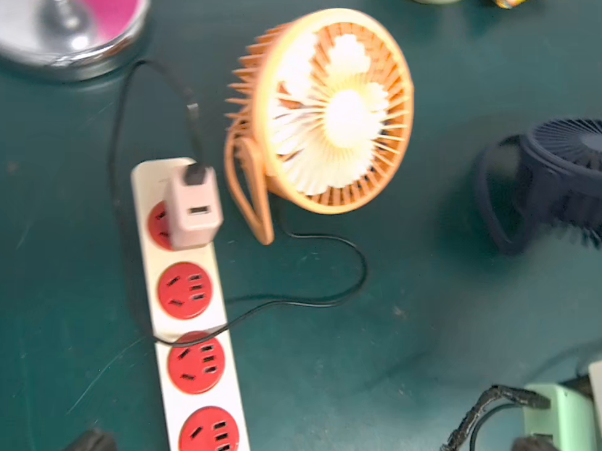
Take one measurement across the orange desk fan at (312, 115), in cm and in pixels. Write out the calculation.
Physical size ~ 12.4 cm
Edges: (277, 28), (351, 209)
Size in the image = sqrt((351 - 277)**2 + (209 - 28)**2) = 196 px
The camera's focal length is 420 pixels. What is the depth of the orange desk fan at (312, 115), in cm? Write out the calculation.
Distance = focal length * physical size / size in the image = 420 * 12.4 / 196 = 26.6 cm
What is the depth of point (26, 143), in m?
0.304
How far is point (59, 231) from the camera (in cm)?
29.2
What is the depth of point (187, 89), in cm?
35.5
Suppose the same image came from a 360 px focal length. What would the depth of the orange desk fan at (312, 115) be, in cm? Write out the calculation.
Distance = focal length * physical size / size in the image = 360 * 12.4 / 196 = 22.8 cm
